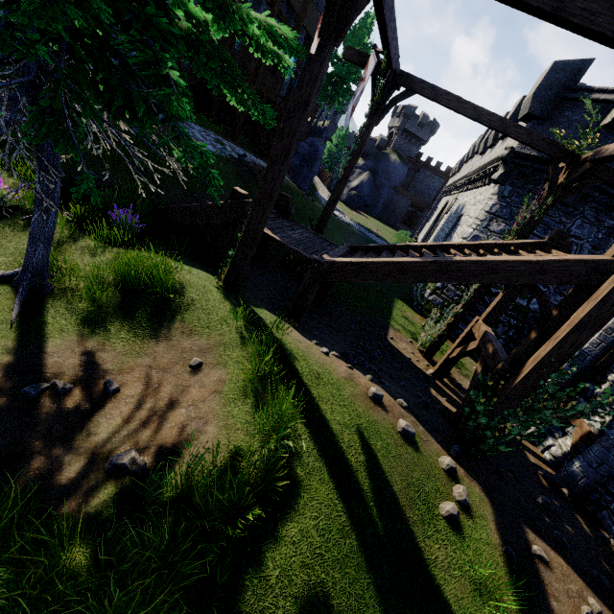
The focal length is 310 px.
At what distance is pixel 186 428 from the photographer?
4.09 metres

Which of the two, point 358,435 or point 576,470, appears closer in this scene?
point 358,435

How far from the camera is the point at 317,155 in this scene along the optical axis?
37.1 meters

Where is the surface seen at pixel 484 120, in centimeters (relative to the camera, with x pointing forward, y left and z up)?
(927, -535, 564)

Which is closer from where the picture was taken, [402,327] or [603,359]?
[603,359]

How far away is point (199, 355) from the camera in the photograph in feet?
16.7

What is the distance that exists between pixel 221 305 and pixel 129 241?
294 cm

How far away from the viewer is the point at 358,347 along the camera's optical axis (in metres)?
9.52

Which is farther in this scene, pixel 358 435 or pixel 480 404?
pixel 480 404

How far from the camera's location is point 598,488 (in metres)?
6.95

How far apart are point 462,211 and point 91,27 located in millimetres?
20277

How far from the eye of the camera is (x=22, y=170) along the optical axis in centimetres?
740

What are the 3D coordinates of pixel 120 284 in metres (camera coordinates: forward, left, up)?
(5.51, 3.35, 0.40)

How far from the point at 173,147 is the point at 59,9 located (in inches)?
90.1

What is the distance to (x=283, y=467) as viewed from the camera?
3.94 m

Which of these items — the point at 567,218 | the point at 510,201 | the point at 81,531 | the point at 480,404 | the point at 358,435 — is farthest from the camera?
the point at 510,201

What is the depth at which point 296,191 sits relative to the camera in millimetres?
20328

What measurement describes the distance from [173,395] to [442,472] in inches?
183

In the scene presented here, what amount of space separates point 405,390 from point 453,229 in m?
15.0

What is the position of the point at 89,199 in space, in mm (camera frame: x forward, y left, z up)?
(7672, 5430, 2697)

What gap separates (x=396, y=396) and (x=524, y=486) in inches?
125

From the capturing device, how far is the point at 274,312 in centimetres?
775

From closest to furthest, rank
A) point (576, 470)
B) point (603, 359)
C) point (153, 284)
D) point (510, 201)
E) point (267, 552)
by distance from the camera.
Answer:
point (267, 552) → point (153, 284) → point (576, 470) → point (603, 359) → point (510, 201)
